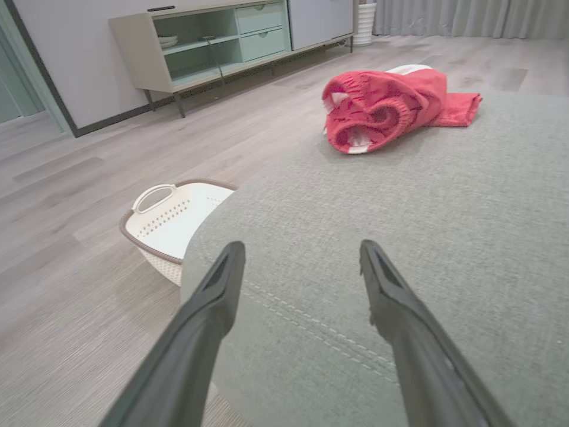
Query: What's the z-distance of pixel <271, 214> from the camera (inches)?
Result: About 9.7 inches from the camera.
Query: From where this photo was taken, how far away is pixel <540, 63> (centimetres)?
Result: Pixel <540, 63> sits about 186.7 centimetres away.
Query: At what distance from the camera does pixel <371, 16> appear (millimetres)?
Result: I'd say 2888 millimetres.
